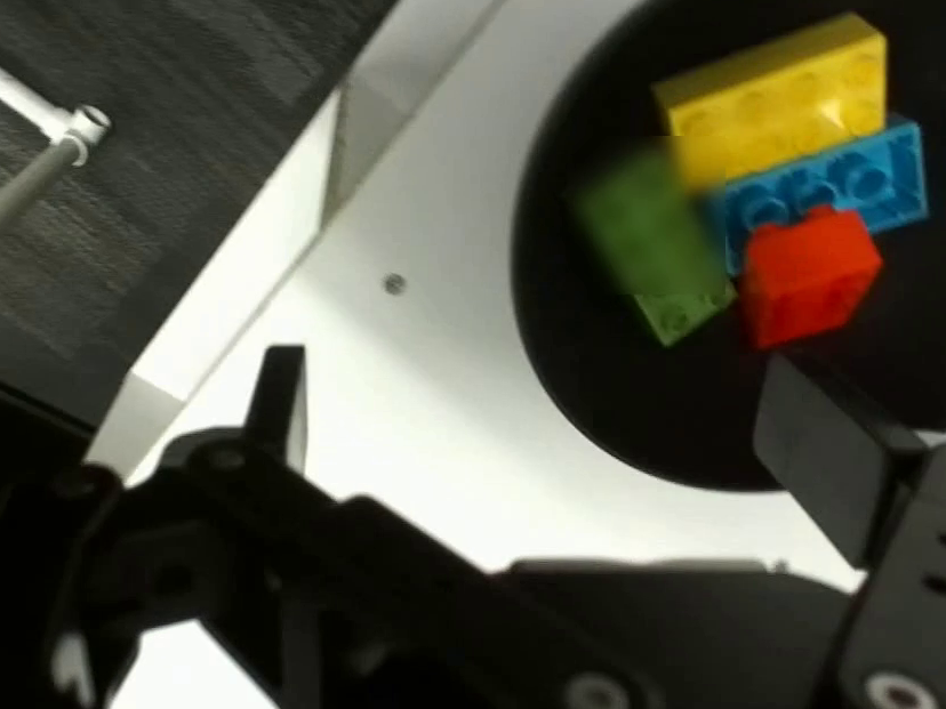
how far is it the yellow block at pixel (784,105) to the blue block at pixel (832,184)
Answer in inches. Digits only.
1.3
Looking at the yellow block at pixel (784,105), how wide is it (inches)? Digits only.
1.4
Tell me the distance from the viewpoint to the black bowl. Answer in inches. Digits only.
10.8
